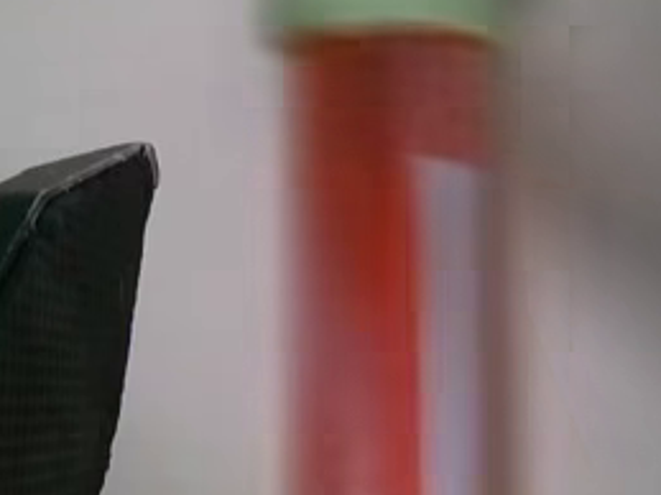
the red tube located at (384, 276) depth (from camera): 13.9 cm
3D dist pixel (529, 386) to pixel (532, 34): 5.3 cm
depth to pixel (121, 154): 9.5 cm
